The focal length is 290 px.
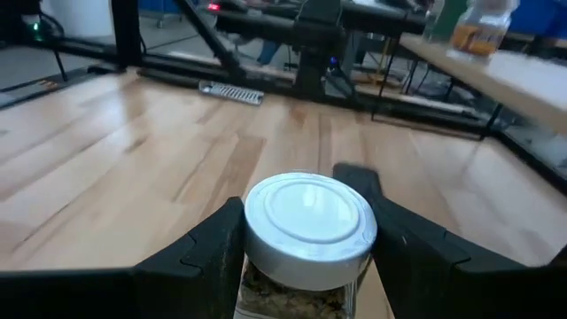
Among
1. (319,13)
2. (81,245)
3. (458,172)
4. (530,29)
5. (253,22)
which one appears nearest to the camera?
(81,245)

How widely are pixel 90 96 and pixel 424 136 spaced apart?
536 millimetres

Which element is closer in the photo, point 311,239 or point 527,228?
point 311,239

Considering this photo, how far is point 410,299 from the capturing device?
76 mm

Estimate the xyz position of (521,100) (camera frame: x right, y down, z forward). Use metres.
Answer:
(0.147, -0.036, 0.175)

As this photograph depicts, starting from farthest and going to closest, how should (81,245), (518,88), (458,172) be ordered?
(458,172) > (81,245) > (518,88)

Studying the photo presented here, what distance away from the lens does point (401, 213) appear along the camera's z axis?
0.09m

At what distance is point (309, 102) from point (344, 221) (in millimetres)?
488

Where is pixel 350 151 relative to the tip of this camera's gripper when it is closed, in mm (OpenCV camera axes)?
(85, -31, 292)

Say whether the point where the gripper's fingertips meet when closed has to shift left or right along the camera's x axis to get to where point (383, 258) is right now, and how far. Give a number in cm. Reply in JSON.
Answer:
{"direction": "right", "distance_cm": 2.1}

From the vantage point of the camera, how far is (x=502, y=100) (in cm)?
19.2

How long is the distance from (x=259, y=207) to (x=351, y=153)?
0.32 m

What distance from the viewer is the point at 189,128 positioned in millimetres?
384

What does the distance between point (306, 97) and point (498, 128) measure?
14.43 inches

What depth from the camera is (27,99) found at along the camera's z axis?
15.07 inches

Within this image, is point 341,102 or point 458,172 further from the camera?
point 341,102

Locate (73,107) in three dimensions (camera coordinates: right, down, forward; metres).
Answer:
(-0.279, -0.070, 0.384)

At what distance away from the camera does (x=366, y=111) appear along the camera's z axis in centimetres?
55.5

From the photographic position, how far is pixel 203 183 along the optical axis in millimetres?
287

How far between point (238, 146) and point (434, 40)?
0.27m

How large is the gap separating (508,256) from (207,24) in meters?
0.55

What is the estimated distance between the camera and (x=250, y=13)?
35.62 inches

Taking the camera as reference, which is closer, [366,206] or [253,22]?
[366,206]

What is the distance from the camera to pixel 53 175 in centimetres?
26.3

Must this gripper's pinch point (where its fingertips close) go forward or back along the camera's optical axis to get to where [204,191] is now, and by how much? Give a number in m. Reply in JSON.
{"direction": "forward", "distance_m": 0.168}

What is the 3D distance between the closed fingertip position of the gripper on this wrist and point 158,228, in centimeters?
16.6

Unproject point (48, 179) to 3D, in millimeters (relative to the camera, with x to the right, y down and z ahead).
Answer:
(-209, 17, 256)
